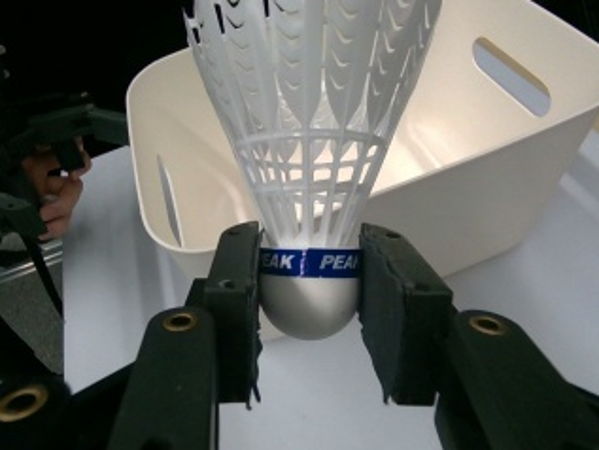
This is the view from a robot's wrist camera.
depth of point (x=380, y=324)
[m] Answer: 0.083 meters
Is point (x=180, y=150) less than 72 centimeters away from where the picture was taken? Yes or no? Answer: yes
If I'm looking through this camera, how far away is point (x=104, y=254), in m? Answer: 0.383 meters
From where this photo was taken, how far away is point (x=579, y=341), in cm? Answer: 28.5 centimeters
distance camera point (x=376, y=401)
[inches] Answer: 11.0 inches
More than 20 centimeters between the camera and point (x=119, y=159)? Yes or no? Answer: yes
